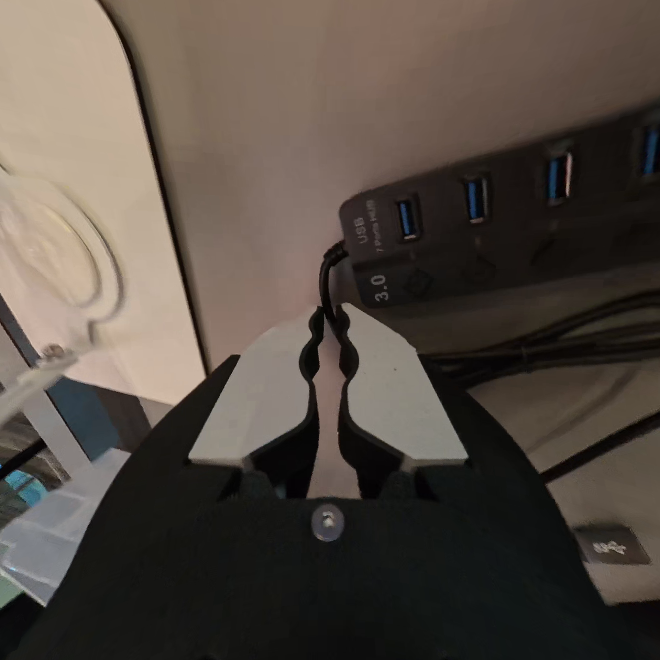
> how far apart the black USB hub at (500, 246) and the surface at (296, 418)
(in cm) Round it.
~9 cm
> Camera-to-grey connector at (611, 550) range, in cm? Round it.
~16 cm
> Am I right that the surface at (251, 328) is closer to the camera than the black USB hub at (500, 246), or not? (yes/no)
no
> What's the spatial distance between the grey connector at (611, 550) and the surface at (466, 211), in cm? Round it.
~22 cm
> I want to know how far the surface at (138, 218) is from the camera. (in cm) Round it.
~15 cm
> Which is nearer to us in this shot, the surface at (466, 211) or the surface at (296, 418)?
the surface at (296, 418)
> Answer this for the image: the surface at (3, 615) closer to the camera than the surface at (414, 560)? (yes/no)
no
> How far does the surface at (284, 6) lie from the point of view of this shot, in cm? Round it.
~10 cm
